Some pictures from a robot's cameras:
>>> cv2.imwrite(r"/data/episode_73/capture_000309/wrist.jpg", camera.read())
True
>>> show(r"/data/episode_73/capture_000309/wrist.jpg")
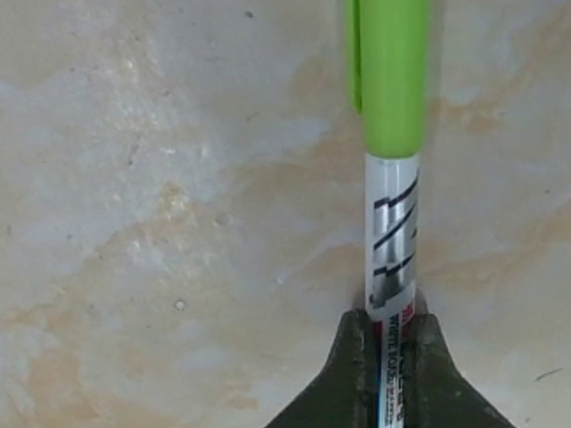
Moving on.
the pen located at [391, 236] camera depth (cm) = 13.1
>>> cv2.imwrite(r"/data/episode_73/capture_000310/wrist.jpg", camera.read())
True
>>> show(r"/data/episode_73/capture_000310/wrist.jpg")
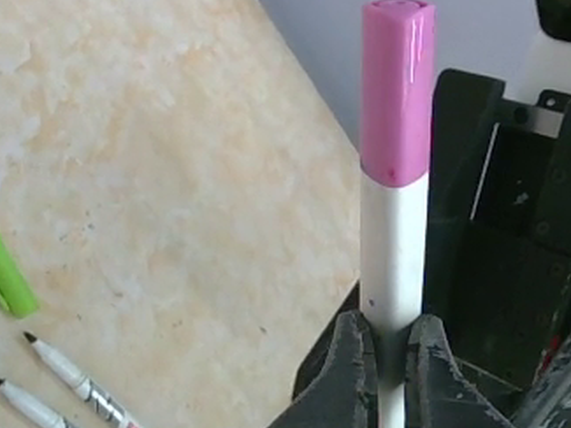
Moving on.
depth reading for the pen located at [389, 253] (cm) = 12.5
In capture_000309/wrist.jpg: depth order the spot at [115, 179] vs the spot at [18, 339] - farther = spot at [18, 339]
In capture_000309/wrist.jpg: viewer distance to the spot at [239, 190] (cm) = 14.1
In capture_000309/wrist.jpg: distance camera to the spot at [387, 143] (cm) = 12.4
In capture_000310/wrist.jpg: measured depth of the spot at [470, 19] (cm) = 65.0
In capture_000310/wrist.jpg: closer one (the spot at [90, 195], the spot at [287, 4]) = spot at [90, 195]
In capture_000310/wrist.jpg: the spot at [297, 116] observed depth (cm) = 63.3
